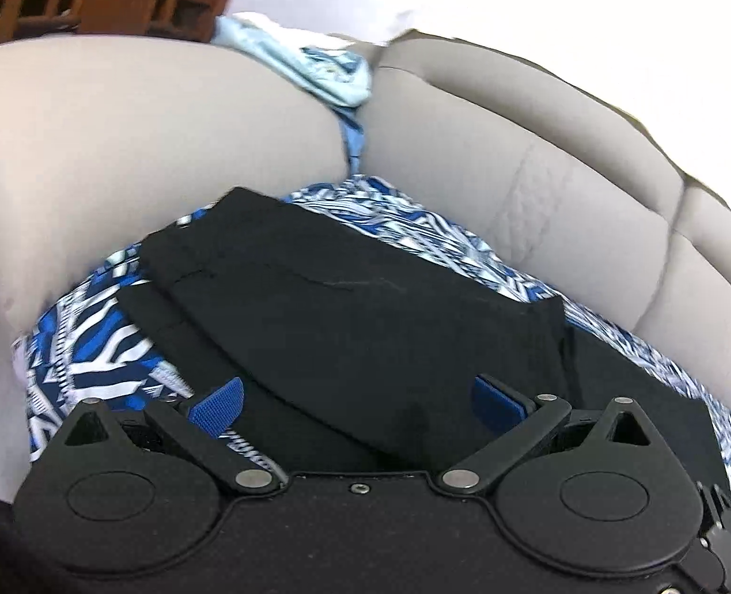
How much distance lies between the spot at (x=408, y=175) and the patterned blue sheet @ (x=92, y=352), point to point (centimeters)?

About 55.5 cm

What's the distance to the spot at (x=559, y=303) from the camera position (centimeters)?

About 35.9 cm

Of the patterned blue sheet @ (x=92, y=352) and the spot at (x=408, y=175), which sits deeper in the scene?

The spot at (x=408, y=175)

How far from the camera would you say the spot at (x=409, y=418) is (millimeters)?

About 194 mm

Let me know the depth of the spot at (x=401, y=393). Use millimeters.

About 205 mm

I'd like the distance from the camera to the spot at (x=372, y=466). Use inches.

About 6.6 in

